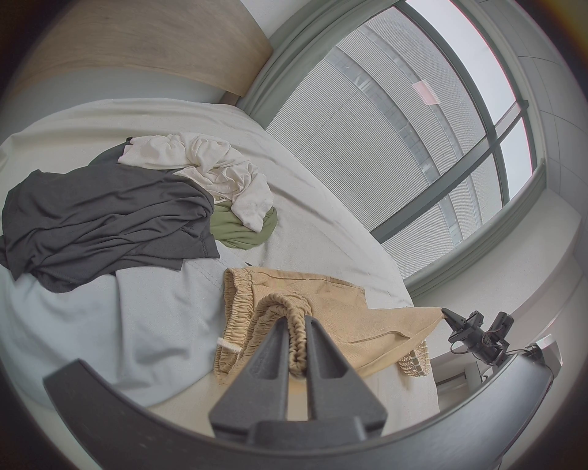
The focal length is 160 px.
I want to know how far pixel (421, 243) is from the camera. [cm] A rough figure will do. 131 centimetres
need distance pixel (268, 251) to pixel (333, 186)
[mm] 1072 millimetres
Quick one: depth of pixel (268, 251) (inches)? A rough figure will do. 13 inches
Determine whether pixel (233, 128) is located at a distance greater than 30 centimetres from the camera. Yes
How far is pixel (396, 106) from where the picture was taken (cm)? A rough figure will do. 83 centimetres
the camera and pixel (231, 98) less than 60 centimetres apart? No
